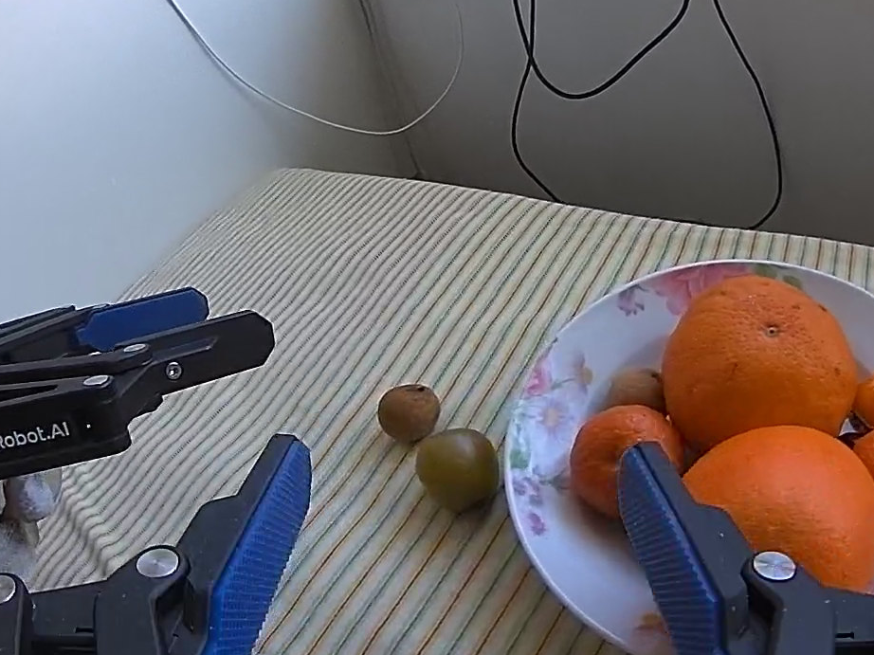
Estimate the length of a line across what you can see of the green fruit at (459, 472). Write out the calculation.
Actual size ≈ 3.1 cm
Opposite edges: (445, 430), (471, 507)
Size in the image = √((471 - 445)² + (507 - 430)²) = 81 px
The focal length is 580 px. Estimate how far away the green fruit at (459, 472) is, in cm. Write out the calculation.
Distance = focal length × actual size / size in the image = 580 × 3.1 / 81 = 22.2 cm
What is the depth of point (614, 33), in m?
0.452
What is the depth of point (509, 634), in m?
0.177
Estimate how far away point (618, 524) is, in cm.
18.9
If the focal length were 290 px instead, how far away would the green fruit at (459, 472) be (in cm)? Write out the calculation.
Distance = focal length × actual size / size in the image = 290 × 3.1 / 81 = 11.1 cm
